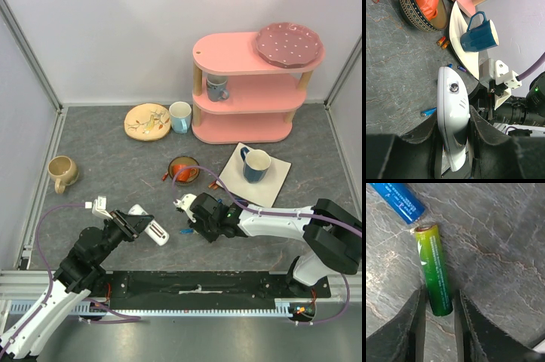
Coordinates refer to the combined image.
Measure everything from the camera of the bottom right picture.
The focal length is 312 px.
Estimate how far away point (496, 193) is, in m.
0.135
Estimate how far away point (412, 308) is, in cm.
12.1
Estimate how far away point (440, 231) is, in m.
0.141
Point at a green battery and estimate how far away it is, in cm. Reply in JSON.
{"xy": [434, 269], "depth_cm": 14.1}
